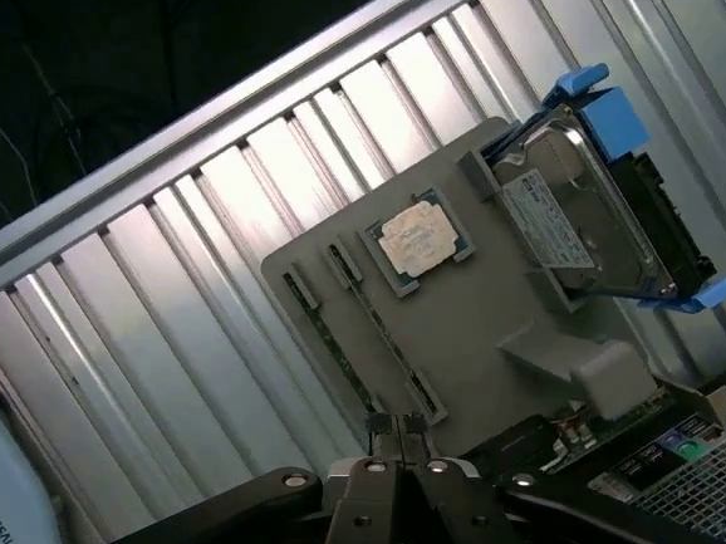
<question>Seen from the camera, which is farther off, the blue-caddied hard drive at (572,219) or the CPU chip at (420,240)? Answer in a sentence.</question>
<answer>When the blue-caddied hard drive at (572,219) and the CPU chip at (420,240) are compared by camera distance, the farther is the CPU chip.</answer>
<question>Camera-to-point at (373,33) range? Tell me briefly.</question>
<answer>Measured from the camera, the point at (373,33) is 36.4cm away.</answer>
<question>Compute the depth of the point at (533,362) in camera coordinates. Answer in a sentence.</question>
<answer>The range from the camera to the point at (533,362) is 29.0cm.</answer>
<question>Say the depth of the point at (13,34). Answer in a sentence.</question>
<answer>Looking through the camera, the point at (13,34) is about 119.4cm away.</answer>
